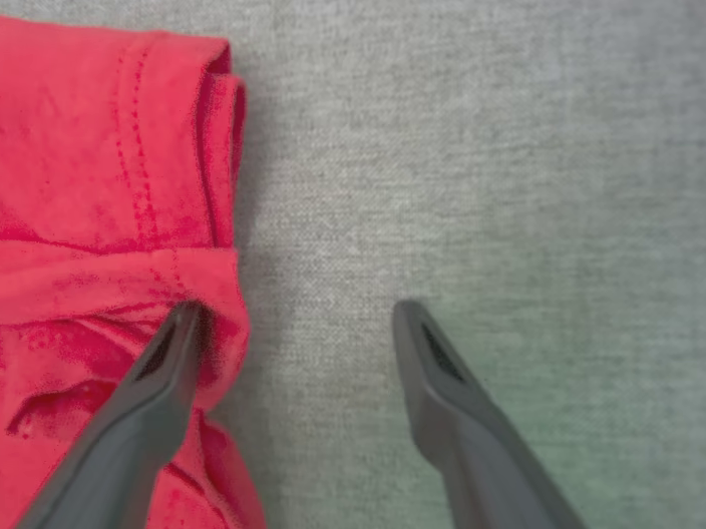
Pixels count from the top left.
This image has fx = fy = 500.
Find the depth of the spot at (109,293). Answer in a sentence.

It's 9.9 cm away.

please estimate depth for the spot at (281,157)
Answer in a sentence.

I'd estimate 11.1 cm.

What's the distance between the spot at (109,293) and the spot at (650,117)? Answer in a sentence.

It comes to 11.4 cm.

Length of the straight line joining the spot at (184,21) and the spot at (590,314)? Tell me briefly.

About 11.3 cm.

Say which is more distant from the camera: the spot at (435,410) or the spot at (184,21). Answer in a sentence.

That's the spot at (184,21).

